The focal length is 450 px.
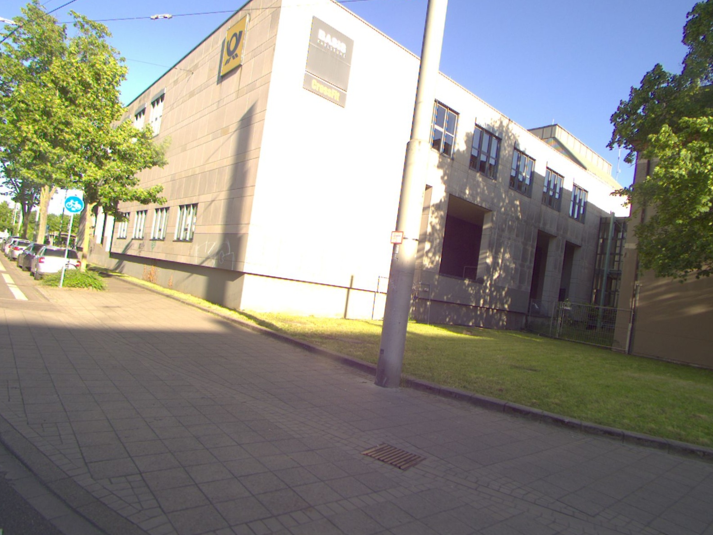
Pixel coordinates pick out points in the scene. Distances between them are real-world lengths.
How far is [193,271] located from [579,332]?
22743 mm

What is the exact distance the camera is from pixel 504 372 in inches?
381

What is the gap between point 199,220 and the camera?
1931 centimetres

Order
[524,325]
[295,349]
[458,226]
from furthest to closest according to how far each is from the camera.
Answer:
1. [458,226]
2. [524,325]
3. [295,349]

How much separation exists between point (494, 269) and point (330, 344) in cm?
1701

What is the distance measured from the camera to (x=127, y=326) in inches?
406

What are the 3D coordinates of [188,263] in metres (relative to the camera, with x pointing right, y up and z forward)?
(-7.41, 0.16, 19.75)

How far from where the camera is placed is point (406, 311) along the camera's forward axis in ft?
23.7

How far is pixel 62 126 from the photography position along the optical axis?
15.2 metres

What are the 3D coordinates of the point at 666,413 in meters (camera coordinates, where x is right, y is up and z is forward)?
(5.38, -2.43, 7.60)

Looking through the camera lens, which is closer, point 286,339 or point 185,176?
point 286,339

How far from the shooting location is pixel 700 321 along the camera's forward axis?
61.6ft

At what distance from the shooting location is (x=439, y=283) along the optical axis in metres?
22.2

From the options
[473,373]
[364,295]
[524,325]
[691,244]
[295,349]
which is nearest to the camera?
[473,373]

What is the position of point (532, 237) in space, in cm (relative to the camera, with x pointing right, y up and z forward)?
(1097, 178, 2771)

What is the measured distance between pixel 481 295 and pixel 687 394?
14.9 meters

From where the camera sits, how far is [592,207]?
3296 centimetres

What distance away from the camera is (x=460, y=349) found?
12.9 metres

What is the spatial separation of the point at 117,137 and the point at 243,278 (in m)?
6.98

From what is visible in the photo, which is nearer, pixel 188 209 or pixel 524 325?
pixel 188 209

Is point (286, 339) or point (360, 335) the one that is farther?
point (360, 335)

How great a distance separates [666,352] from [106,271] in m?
32.1

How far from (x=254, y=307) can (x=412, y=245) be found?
10020 mm
